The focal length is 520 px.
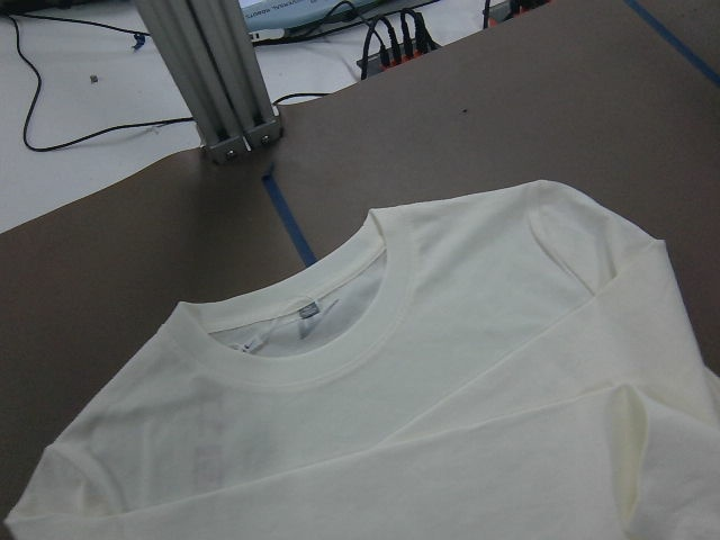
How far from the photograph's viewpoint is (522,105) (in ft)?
1.524

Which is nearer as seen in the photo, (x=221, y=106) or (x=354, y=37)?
(x=221, y=106)

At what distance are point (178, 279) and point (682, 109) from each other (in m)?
0.449

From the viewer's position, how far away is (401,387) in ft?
1.193

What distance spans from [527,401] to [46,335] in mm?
357

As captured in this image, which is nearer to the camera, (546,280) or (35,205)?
(546,280)

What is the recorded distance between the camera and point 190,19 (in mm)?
339

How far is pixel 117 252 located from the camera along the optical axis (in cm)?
42.5

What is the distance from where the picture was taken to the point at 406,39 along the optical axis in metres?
0.593

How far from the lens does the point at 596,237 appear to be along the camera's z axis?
15.87 inches

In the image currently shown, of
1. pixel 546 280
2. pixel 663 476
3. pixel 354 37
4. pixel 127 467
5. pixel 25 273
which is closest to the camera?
pixel 663 476

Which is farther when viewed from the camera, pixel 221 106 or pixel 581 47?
pixel 581 47

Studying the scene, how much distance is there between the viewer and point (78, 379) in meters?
0.382

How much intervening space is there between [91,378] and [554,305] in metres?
0.342

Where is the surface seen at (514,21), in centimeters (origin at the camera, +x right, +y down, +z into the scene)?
(15.0, -24.4, 50.8)

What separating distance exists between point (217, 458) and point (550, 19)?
0.490 m

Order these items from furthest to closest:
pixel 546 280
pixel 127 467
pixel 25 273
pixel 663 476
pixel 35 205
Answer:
pixel 35 205 → pixel 25 273 → pixel 546 280 → pixel 127 467 → pixel 663 476

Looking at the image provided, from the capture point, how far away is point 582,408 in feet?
1.148

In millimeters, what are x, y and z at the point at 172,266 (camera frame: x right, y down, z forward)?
(-150, -6, 417)

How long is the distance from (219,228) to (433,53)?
262 mm

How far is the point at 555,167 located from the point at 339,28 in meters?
0.371

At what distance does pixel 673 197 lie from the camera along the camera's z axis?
415 mm

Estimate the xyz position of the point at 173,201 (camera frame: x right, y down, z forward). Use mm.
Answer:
(-158, -60, 443)
